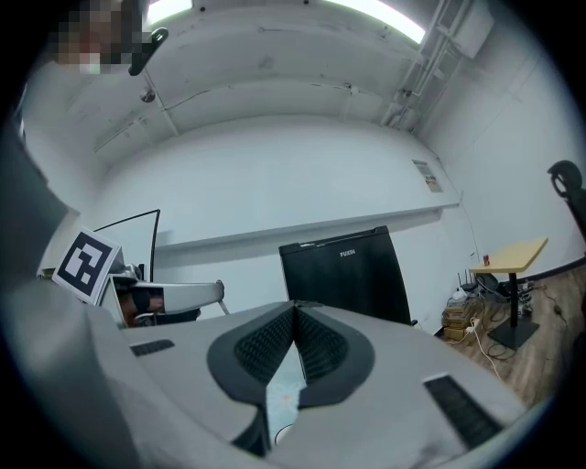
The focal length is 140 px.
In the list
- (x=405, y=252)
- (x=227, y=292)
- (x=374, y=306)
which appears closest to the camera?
(x=374, y=306)

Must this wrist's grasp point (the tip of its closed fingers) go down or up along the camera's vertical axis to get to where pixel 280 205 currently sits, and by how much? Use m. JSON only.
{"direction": "up", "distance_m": 0.258}

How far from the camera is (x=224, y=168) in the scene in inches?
44.83

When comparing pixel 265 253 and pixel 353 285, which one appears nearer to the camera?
pixel 353 285

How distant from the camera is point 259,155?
1220mm

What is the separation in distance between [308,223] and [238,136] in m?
1.287

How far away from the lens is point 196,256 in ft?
3.295

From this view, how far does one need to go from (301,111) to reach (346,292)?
218.0 cm

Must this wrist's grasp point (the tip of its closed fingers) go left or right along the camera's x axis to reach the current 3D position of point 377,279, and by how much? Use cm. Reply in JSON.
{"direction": "right", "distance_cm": 28.6}

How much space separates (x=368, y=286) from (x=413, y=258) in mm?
1265

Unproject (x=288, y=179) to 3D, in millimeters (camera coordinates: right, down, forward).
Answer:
(-39, -448, 1139)

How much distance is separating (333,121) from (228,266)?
2184 mm

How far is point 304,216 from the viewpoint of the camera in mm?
1030

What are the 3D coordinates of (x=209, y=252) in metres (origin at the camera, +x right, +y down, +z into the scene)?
(-0.691, 0.165, 1.027)

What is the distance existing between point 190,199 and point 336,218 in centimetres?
122.5

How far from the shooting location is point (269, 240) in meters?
1.106

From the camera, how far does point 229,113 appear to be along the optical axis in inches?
53.61

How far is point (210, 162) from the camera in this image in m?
1.157

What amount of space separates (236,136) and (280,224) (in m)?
1.199

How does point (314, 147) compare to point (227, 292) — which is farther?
point (314, 147)

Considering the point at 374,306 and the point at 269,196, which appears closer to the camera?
the point at 374,306

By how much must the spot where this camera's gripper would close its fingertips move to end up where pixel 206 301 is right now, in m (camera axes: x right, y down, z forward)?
(-0.088, 0.023, 0.021)

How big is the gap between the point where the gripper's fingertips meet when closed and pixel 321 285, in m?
0.318

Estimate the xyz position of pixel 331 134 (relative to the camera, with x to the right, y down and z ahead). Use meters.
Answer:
(0.470, -1.201, 1.454)

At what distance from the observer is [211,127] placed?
4.501 ft

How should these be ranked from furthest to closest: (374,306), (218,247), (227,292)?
(218,247)
(227,292)
(374,306)

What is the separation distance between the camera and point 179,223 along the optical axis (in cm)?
92.8
